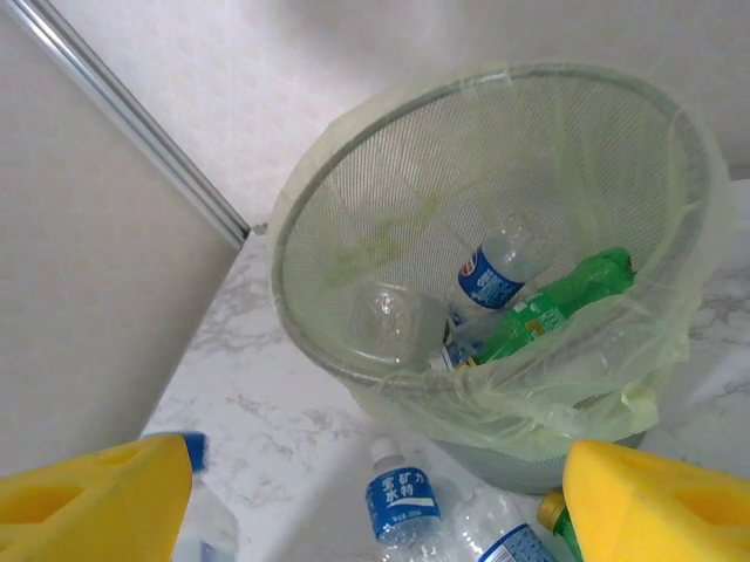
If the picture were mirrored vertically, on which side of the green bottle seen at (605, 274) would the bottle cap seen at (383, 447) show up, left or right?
Left.
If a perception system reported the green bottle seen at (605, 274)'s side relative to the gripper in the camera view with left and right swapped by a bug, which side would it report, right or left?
Left.
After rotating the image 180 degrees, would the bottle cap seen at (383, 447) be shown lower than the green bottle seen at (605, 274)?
No.
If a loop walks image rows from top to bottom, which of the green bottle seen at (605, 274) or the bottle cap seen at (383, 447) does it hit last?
The bottle cap.
